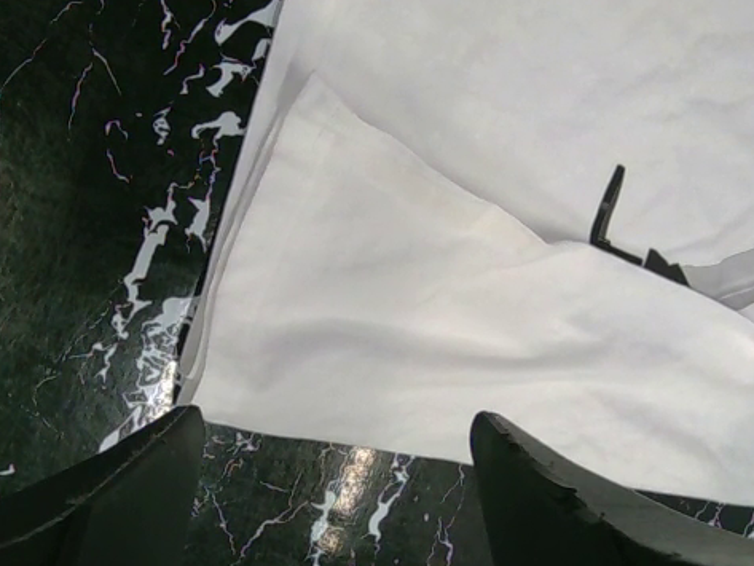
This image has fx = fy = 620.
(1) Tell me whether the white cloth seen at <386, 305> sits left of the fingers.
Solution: no
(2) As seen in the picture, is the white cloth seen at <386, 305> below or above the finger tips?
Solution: above
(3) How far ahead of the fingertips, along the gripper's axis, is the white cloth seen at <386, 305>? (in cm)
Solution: 12.0 centimetres
